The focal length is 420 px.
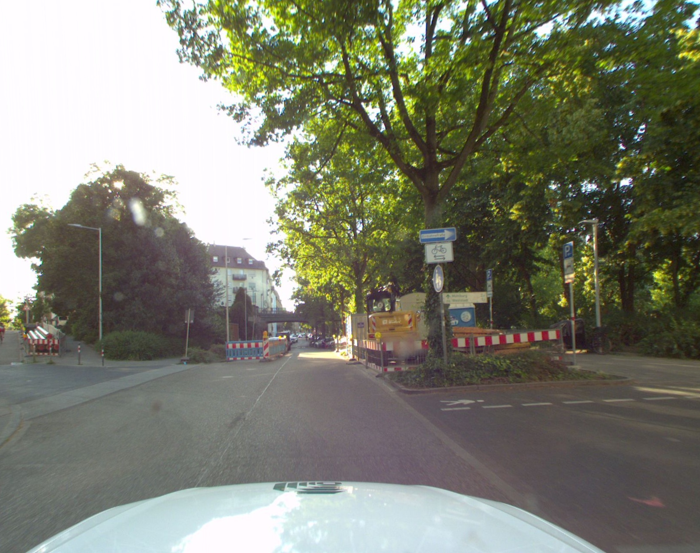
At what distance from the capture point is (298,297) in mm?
58635

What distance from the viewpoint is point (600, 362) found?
12.7 metres

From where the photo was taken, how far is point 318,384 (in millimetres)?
10611

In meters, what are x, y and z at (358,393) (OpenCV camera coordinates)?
(0.14, 2.55, 9.07)

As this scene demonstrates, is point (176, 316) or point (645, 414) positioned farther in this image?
point (176, 316)

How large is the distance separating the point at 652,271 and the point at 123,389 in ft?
84.9

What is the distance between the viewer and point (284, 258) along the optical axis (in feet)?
82.6

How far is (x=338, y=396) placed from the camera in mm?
8698

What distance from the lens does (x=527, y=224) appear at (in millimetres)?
18660

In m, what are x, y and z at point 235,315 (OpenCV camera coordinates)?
(-14.97, 5.00, 51.87)

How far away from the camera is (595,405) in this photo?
7.19 m

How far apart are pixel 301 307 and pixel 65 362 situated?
40721 millimetres

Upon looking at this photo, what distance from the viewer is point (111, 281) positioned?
22.9 meters

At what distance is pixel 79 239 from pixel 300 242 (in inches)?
539

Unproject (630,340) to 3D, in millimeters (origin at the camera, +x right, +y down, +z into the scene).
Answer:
(10445, 2494, 17082)

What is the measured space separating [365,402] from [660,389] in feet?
18.3

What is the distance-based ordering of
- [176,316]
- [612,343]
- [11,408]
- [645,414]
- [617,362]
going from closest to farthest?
1. [645,414]
2. [11,408]
3. [617,362]
4. [612,343]
5. [176,316]

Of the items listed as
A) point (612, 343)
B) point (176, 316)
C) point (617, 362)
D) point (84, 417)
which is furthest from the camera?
point (176, 316)

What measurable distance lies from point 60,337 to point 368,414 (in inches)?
1017

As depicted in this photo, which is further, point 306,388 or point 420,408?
point 306,388

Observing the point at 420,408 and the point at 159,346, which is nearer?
the point at 420,408

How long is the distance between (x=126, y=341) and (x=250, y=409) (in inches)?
671

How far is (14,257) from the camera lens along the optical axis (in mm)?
45149
